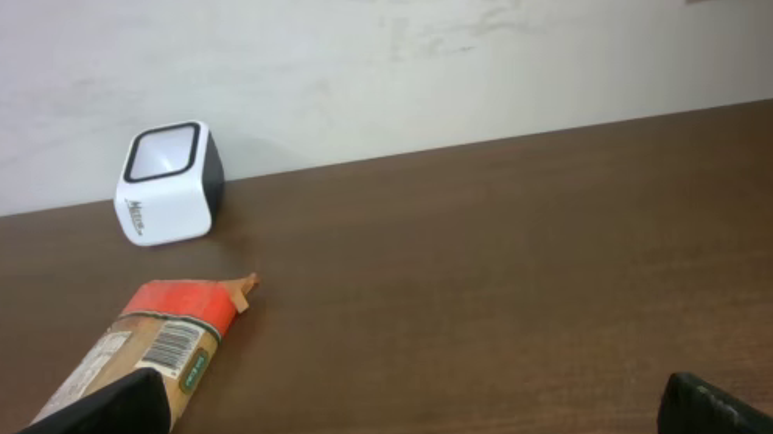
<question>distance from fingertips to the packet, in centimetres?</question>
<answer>28.7</answer>
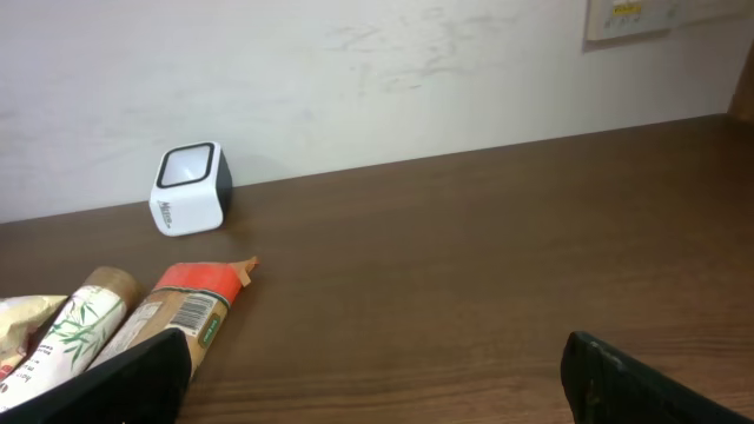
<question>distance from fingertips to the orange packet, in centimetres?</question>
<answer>29.3</answer>
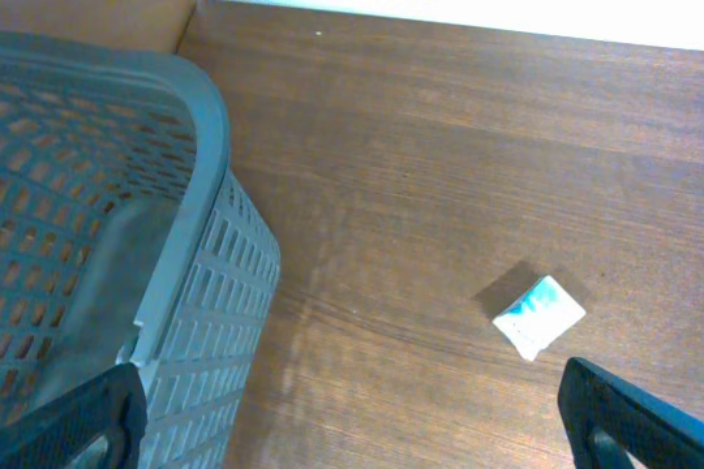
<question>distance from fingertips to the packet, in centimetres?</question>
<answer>37.8</answer>
